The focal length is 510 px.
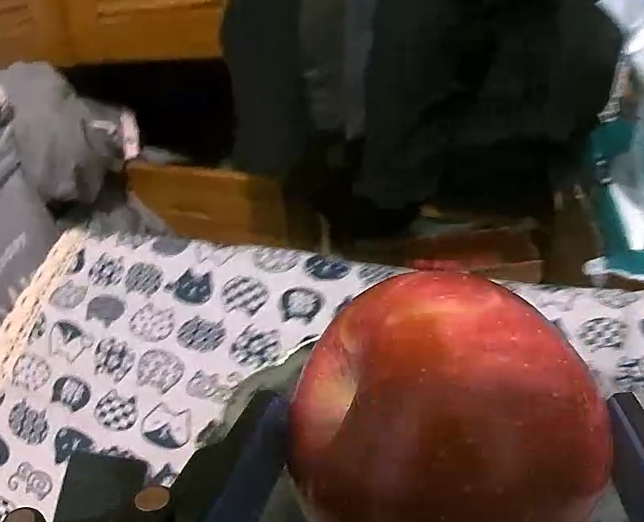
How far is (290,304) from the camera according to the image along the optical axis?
0.432 m

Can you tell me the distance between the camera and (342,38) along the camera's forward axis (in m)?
0.517

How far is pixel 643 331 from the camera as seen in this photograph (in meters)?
0.348

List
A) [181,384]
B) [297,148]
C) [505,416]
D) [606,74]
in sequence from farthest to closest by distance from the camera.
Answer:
[297,148] > [606,74] > [181,384] > [505,416]

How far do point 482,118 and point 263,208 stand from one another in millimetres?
400

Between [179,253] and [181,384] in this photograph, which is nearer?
[181,384]

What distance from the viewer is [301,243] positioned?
92.4 cm

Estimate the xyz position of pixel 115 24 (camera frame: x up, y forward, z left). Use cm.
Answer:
(36.1, 68.7, 34.6)

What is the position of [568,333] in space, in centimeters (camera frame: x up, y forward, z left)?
(-6.1, 37.6, -20.0)

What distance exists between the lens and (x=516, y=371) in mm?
80

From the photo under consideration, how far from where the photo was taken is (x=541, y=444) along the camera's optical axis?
7.5 cm

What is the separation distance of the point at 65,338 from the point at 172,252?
0.135 m

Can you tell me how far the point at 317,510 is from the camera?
0.298 feet

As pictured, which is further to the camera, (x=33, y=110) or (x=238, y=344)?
(x=33, y=110)

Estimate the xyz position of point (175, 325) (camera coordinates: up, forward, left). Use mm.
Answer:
(-55, 432, 131)

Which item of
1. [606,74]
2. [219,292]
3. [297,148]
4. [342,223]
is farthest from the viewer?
[342,223]

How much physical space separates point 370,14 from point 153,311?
365 millimetres

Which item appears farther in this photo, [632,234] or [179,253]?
[632,234]

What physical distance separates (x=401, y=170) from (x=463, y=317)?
50.1 cm

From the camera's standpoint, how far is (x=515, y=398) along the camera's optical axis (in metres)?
0.077

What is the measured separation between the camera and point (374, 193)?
595mm

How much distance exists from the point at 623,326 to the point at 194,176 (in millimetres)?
717
